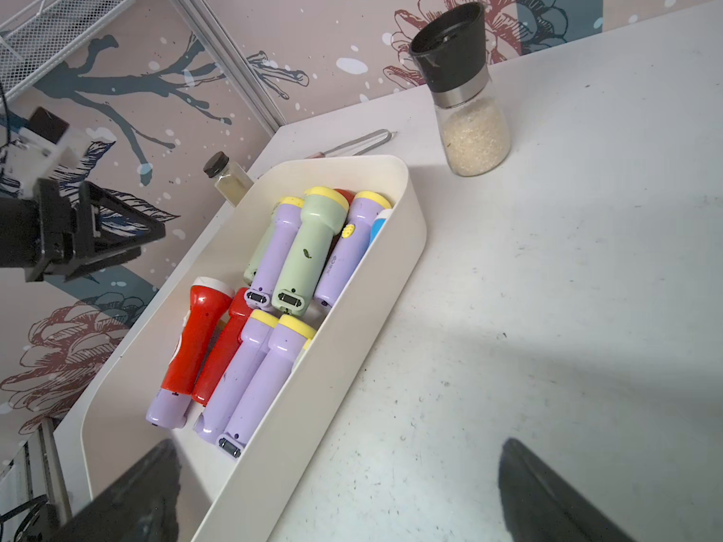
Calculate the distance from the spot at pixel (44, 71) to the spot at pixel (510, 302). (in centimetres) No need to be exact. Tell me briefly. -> 68 cm or so.
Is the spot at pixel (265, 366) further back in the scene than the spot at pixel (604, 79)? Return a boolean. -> false
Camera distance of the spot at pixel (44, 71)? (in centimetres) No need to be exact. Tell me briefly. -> Looks like 44 cm.
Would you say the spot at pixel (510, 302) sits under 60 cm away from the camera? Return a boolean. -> true
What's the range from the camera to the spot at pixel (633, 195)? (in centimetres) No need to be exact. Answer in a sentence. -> It's roughly 26 cm from the lens.
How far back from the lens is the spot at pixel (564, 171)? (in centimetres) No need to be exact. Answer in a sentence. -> The spot at pixel (564, 171) sits about 30 cm away.
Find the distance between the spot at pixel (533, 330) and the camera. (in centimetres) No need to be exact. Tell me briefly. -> About 23 cm.
